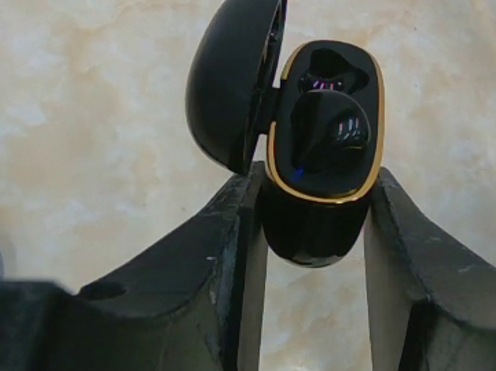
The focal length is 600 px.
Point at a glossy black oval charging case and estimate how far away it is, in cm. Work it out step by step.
Pixel: (318, 117)
Endpoints: (220, 8), (365, 214)
Span in pixels = √((365 - 220)² + (214 - 8)²) = 252 px
True span ≈ 4.9 cm
Depth = focal length · true span / span in pixels = 600 · 4.9 / 252 = 11.7 cm
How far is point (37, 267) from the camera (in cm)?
31.0
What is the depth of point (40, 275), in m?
0.309
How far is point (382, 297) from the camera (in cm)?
9.2
